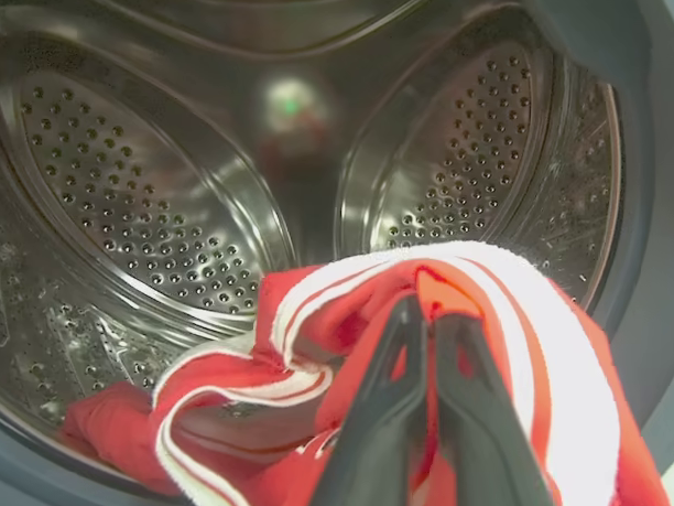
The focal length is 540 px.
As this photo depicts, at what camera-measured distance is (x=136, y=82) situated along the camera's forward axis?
486 millimetres

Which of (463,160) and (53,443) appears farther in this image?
(463,160)

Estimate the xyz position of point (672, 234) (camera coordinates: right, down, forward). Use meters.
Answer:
(0.121, -0.007, 0.176)

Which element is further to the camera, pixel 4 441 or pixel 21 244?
pixel 21 244

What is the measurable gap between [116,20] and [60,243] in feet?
0.689

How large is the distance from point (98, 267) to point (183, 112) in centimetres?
17.0

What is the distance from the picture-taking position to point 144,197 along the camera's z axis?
20.93 inches

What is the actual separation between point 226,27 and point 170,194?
0.538 feet

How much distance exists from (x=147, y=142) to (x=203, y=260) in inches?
4.71

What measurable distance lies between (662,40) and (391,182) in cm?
37.8

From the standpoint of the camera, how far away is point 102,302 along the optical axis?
543mm

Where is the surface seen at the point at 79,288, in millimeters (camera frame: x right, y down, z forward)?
(-234, 34, 535)

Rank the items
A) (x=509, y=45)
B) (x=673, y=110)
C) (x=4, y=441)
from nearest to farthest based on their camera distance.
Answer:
(x=673, y=110)
(x=4, y=441)
(x=509, y=45)

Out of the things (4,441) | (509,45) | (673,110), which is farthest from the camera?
(509,45)

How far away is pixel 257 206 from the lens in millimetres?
530

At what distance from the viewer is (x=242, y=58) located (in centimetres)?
46.8

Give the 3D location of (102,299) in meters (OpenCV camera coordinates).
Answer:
(-0.217, 0.045, 0.544)

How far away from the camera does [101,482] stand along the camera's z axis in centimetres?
28.2

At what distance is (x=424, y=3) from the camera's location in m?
0.440

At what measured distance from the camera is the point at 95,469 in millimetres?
285

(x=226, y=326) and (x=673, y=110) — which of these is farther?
(x=226, y=326)

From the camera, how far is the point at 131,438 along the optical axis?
0.289 m

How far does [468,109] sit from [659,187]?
1.085 feet
